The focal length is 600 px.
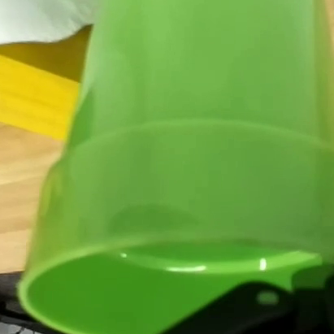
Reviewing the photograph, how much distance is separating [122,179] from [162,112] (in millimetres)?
18

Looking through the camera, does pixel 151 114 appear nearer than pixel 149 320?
Yes

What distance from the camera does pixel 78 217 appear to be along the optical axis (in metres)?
0.123

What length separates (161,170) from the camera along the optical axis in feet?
0.393

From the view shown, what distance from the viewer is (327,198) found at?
0.394 feet

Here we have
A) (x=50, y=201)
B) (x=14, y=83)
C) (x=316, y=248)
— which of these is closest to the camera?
(x=316, y=248)

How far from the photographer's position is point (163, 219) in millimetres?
115

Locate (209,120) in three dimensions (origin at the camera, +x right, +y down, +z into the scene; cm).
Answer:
(0.9, -1.0, 12.4)

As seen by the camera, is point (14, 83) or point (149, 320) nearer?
point (149, 320)

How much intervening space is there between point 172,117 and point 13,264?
568mm

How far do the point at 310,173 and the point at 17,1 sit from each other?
154 millimetres

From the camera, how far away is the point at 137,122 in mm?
129

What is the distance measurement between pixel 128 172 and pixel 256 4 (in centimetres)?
5.7

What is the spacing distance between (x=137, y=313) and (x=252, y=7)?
9.3 centimetres

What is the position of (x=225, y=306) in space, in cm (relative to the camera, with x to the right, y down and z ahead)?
(1.1, 2.7, 11.4)

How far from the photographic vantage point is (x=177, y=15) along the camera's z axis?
147 millimetres

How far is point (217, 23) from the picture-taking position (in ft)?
0.468

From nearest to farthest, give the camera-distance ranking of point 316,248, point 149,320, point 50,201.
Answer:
point 316,248
point 50,201
point 149,320

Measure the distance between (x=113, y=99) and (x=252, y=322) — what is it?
61 mm

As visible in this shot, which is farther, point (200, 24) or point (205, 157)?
point (200, 24)

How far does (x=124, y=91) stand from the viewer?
13.8 centimetres

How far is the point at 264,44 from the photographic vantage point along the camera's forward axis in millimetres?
140

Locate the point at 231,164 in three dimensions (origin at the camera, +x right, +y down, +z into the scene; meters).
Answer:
(0.013, -0.001, 0.118)
